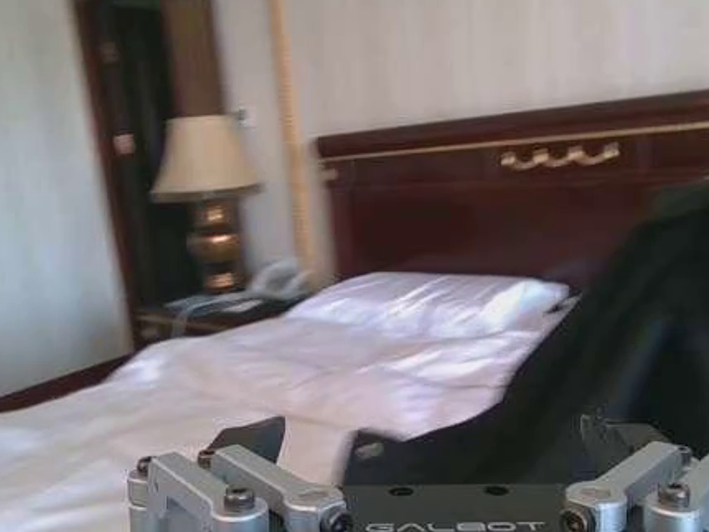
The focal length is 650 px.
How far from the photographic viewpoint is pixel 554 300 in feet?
6.481

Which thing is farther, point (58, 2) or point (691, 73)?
point (58, 2)

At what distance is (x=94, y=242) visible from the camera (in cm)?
380.6

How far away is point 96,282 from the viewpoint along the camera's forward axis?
12.540ft

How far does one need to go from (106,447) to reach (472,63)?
157.5cm

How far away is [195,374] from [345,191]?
1.089 metres

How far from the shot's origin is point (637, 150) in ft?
5.855

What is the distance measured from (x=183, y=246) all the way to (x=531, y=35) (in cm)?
265.0

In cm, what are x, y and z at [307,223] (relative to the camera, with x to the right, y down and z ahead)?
(-19.3, -18.0, 275.5)

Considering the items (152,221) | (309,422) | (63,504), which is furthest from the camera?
(152,221)

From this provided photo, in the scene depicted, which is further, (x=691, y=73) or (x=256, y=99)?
(x=256, y=99)

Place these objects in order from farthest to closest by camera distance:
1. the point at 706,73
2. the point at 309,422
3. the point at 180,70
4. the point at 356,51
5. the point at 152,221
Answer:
the point at 152,221 > the point at 180,70 > the point at 356,51 > the point at 706,73 > the point at 309,422

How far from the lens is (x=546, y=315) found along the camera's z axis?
6.247 feet

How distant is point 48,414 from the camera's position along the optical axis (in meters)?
1.562

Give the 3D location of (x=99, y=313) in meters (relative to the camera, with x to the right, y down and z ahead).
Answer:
(-1.460, 0.276, 3.836)

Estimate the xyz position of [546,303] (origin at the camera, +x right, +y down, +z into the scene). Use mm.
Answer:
(594, 117, 1971)

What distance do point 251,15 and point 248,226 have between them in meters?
0.903

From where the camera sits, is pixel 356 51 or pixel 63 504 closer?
pixel 63 504

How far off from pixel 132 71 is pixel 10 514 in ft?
10.475

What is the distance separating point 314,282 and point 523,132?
3.796ft

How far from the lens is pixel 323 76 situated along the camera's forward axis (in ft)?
8.366

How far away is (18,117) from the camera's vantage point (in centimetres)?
347.6

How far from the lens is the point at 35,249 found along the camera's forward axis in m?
3.559
